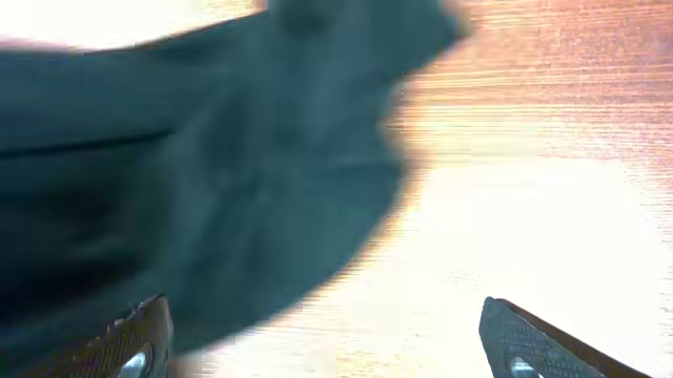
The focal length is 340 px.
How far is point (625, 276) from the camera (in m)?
0.233
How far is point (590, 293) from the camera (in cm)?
23.4
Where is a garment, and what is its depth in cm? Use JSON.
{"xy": [189, 158], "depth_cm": 27.6}
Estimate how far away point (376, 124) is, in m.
0.265
